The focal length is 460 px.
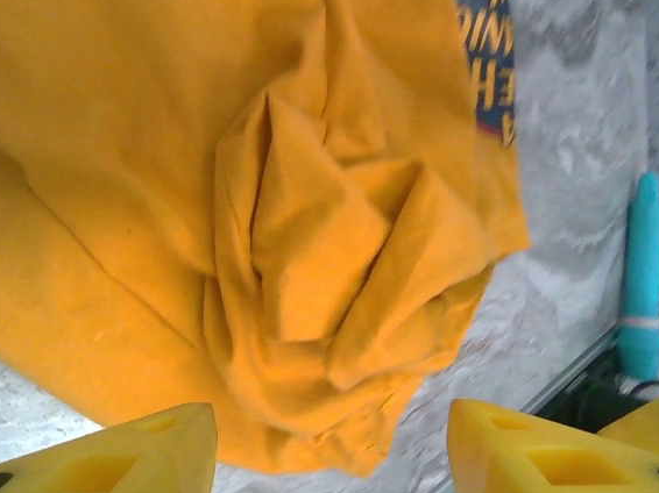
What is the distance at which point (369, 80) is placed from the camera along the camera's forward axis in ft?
0.701

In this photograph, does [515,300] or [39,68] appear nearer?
[39,68]

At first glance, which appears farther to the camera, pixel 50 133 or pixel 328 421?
pixel 328 421

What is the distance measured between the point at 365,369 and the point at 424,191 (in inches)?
3.05

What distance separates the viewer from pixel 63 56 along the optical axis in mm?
155

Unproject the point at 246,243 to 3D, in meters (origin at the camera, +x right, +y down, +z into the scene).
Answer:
(-0.031, -0.001, 0.171)

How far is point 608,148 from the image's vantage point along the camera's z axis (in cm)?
48.6

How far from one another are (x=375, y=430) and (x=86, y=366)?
0.514ft

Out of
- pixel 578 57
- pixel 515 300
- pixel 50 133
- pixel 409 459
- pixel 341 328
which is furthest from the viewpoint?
pixel 578 57

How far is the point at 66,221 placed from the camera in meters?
0.154

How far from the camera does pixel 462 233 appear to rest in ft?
0.641

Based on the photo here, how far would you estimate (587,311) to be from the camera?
1.548 feet

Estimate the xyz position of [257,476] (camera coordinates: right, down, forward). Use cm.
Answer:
(-3.5, 11.4, 22.2)

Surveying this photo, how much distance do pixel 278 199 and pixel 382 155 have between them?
0.249ft

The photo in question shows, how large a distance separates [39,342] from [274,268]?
0.083 metres

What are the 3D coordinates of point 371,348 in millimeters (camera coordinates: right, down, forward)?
(16, 38, 171)

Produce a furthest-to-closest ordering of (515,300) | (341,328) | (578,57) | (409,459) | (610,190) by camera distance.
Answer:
(610,190) → (578,57) → (515,300) → (409,459) → (341,328)

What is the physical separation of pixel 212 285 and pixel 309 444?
10.0 centimetres

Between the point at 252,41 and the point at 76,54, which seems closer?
the point at 76,54

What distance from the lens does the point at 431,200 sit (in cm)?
19.1

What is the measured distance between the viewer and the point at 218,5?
0.631 ft

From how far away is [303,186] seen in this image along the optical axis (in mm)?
163

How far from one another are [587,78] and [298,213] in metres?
0.412
